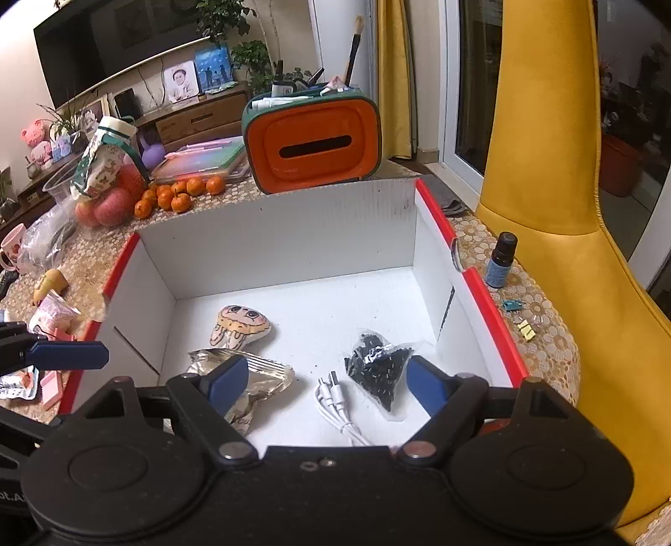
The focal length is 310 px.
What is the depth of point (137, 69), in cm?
129.6
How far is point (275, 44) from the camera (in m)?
1.320
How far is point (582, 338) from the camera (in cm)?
30.5
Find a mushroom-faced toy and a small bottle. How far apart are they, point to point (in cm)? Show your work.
Mushroom-faced toy: at (239, 328), depth ≈ 27.0 cm
Small bottle: at (501, 261), depth ≈ 27.9 cm
Difference in the image plane ≈ 26.0 cm
Depth difference = 27.9 − 27.0 = 0.9 cm
Straight-line distance = √(difference in the image plane² + depth difference²) = √(26.0² + 0.9²) = 26.0 cm
